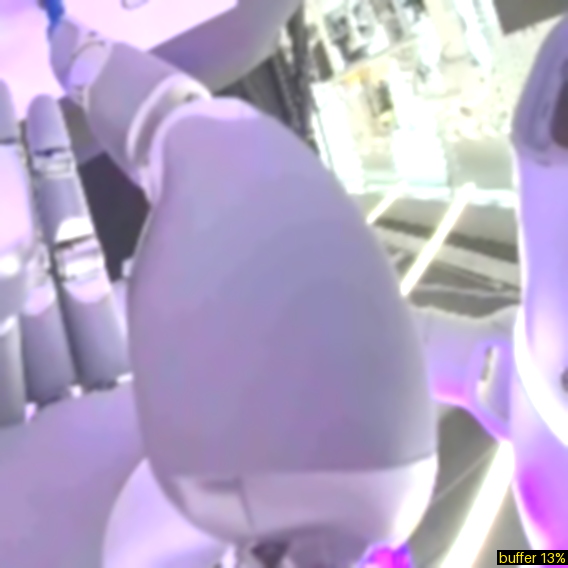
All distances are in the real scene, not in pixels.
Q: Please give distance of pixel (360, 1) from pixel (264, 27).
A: Approximately 3420 millimetres
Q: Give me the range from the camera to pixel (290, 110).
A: Approximately 728 millimetres
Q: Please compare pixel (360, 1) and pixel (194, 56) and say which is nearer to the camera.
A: Pixel (194, 56)
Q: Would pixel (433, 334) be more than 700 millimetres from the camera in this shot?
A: No
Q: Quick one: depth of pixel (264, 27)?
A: Approximately 373 millimetres
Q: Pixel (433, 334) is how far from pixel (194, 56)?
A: Approximately 393 millimetres
